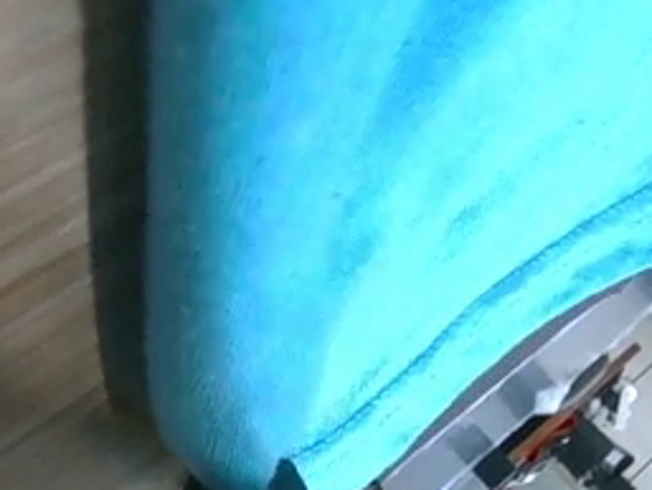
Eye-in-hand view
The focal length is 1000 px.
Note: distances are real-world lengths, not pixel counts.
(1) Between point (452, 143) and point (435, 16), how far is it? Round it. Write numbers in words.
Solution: three centimetres
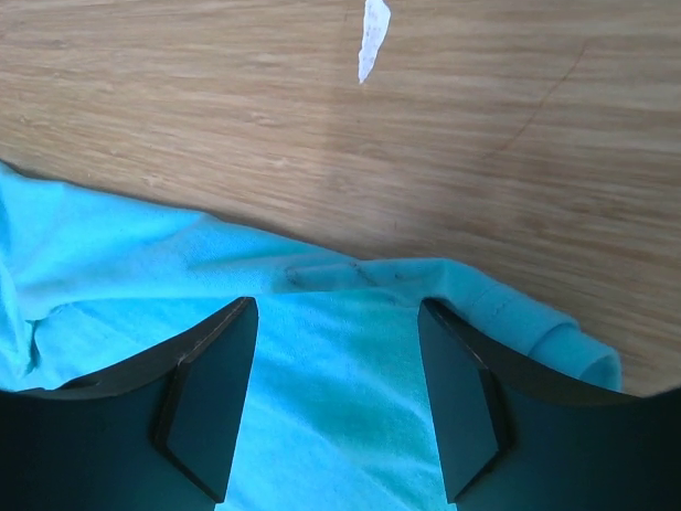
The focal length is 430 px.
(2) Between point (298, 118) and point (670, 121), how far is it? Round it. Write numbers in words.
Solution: twelve centimetres
